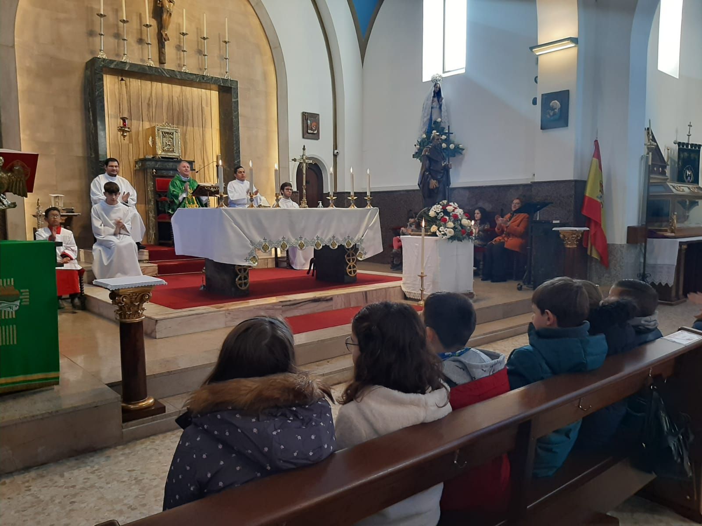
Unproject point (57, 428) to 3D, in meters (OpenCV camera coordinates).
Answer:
(-1.57, 0.89, 2.86)

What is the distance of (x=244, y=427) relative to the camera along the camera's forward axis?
1.27 m

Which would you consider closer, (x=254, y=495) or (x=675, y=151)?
(x=254, y=495)

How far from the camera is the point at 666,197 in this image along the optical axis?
7746mm

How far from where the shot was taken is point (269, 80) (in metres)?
9.95

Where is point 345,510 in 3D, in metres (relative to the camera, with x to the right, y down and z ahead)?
(-0.01, 0.58, 1.25)

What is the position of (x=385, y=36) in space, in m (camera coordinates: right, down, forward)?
(0.69, -4.47, 10.54)

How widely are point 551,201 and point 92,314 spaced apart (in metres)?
6.17

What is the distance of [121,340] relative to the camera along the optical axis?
10.5 ft

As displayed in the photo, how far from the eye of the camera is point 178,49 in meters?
8.85

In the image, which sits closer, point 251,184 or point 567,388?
point 567,388

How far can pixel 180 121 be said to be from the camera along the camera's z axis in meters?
9.16

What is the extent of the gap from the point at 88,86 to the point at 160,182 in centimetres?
169

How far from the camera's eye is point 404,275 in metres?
6.19

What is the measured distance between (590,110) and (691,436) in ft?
20.8

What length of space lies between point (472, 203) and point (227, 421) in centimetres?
824

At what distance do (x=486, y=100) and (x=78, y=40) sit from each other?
6365 millimetres

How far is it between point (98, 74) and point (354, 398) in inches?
312

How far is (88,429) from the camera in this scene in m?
2.95

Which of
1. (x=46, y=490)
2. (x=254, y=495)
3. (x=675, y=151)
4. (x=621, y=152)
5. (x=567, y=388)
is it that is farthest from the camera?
(x=675, y=151)

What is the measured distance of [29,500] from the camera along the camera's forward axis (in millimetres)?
2459

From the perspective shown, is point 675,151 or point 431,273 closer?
point 431,273

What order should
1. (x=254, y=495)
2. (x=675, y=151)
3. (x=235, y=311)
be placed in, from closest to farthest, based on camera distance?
(x=254, y=495), (x=235, y=311), (x=675, y=151)
